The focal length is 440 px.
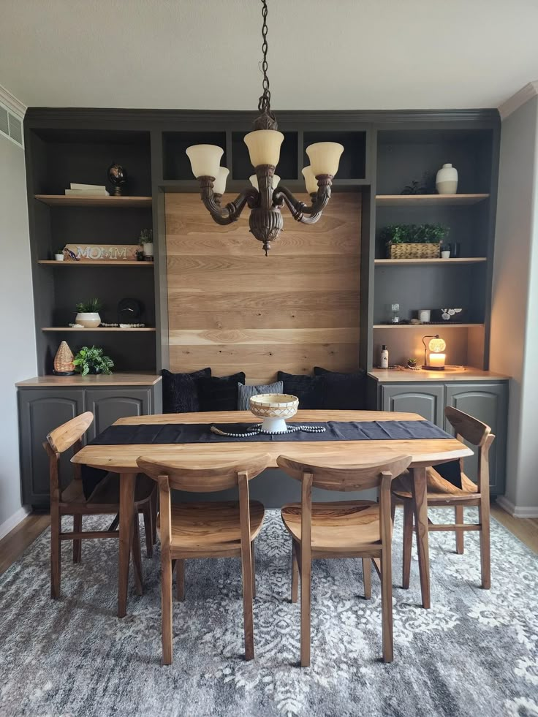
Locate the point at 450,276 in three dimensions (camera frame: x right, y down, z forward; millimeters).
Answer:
(1492, -673, 3650)

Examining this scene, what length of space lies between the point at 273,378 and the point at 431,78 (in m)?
2.36

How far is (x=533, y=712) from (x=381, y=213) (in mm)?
3180

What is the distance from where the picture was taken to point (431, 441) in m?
2.16

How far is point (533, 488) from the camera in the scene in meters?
3.03

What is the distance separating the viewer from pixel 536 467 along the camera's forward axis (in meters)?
3.03

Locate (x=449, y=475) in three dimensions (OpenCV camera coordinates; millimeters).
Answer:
(927, 599, 2277)

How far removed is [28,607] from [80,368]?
5.63 ft

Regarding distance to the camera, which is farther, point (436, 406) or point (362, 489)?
point (436, 406)

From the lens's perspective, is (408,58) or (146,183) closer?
(408,58)

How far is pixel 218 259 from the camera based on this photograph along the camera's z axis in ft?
11.9

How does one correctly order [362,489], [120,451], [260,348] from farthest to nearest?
[260,348] → [120,451] → [362,489]

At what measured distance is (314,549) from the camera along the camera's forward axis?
1.73m

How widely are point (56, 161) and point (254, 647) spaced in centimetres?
356

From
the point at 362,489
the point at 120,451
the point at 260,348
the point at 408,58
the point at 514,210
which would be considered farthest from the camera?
the point at 260,348

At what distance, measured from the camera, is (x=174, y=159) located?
11.5 feet

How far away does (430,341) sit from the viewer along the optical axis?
140 inches

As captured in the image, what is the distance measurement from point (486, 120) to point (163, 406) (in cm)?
317

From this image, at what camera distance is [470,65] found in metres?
2.59

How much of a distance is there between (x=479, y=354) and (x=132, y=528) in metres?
2.84

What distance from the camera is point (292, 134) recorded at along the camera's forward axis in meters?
3.33

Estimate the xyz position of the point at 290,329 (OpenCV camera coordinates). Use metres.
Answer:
(0.18, -0.24, 3.71)

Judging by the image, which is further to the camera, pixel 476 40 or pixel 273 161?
pixel 476 40
